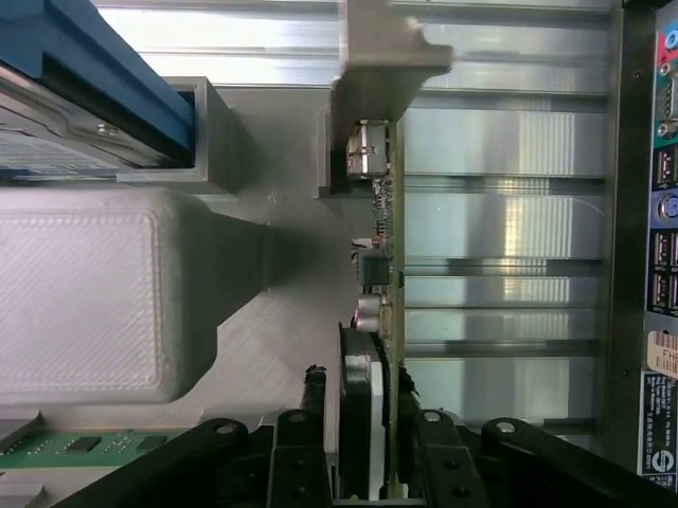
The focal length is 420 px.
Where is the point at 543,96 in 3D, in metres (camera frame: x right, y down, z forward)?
(0.098, -0.077, 0.196)

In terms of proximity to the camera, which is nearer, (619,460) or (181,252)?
(181,252)

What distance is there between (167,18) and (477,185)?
0.539 ft

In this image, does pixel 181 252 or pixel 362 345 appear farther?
pixel 362 345

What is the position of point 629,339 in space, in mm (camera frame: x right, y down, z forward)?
(132, 36, 186)

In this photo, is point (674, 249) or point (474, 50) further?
point (474, 50)

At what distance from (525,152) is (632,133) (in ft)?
0.14

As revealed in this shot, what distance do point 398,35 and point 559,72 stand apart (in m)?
0.16

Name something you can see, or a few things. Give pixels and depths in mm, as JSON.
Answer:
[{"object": "holder", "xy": [85, 296], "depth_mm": 51}, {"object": "gpu", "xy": [391, 242], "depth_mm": 119}]

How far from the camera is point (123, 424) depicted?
0.19 m

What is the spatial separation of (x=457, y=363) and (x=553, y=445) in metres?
0.11

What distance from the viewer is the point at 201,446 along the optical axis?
0.302 ft

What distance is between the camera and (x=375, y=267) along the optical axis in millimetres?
125

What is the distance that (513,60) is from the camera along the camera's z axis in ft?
0.64

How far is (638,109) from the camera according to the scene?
0.18 meters

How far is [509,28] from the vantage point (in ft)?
0.64

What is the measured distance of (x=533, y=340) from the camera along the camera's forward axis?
20.2cm

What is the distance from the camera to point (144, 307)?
52 millimetres
